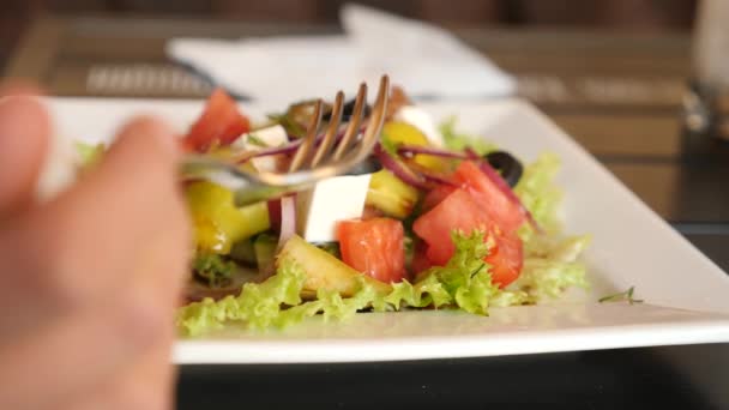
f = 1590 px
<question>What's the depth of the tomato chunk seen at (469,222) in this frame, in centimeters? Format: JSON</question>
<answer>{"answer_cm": 64.2}</answer>
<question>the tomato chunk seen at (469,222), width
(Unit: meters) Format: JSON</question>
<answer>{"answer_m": 0.029}</answer>
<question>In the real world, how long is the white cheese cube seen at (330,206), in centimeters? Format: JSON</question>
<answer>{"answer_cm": 3.7}</answer>
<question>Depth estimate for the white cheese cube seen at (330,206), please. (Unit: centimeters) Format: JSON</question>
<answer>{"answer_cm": 63.1}</answer>
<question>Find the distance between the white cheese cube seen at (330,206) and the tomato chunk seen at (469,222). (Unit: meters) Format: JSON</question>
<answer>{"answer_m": 0.057}</answer>
